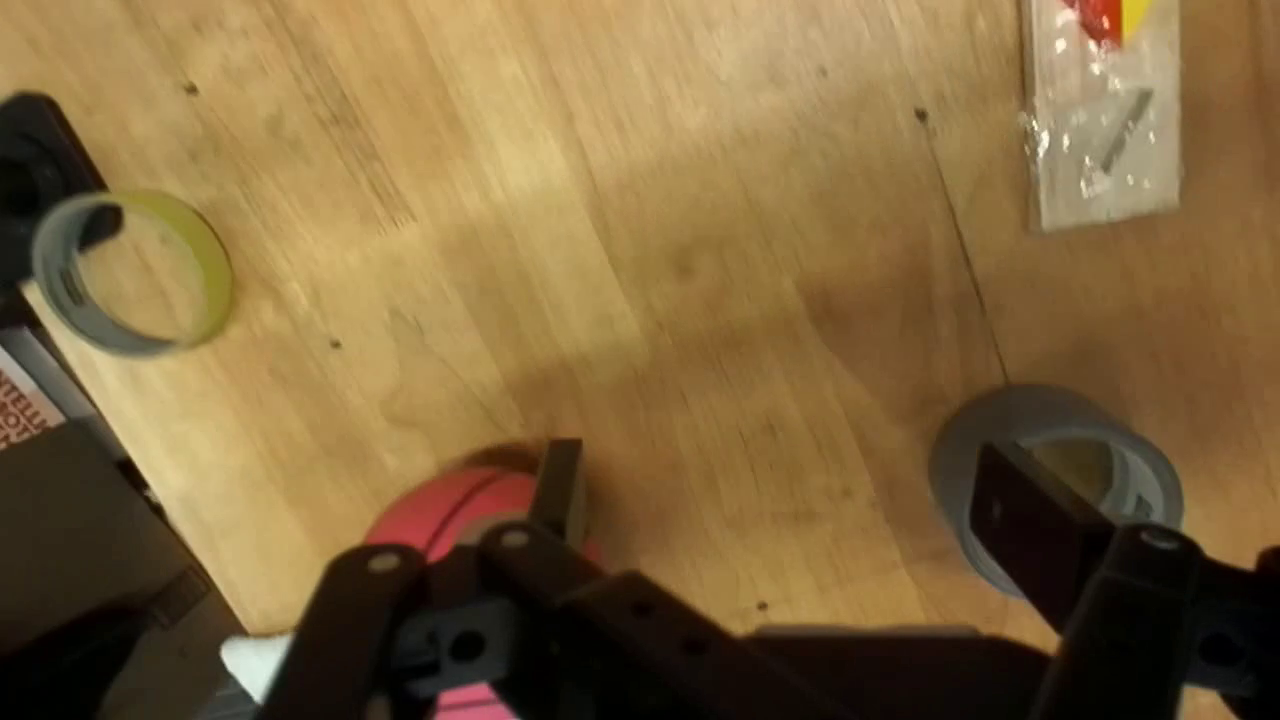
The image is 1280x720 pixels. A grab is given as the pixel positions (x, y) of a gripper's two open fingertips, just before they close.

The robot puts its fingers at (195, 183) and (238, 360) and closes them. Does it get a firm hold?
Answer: No

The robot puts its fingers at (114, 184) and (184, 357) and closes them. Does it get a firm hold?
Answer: Yes

